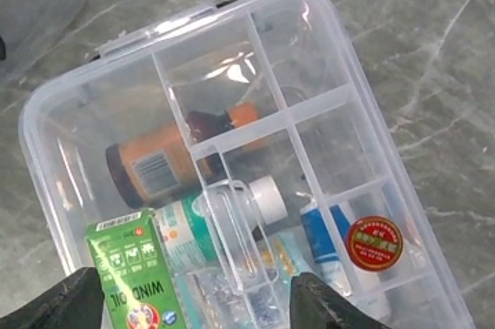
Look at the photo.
Distance from the fingertips to the barcode sticker at (153, 170): 188 millimeters.
